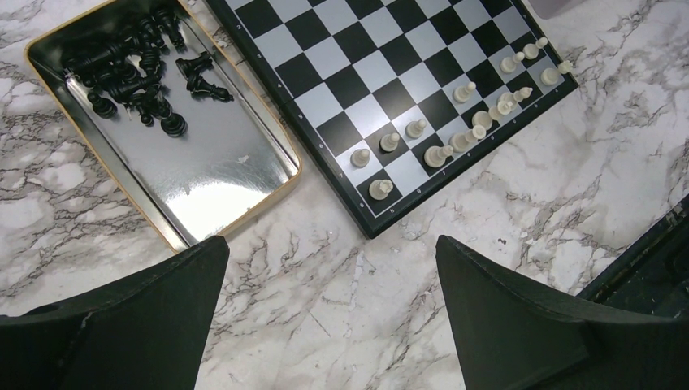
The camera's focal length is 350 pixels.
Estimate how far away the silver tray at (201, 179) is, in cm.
29.2
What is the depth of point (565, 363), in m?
0.06
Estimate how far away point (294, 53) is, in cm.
31.7
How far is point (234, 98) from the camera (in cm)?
31.6
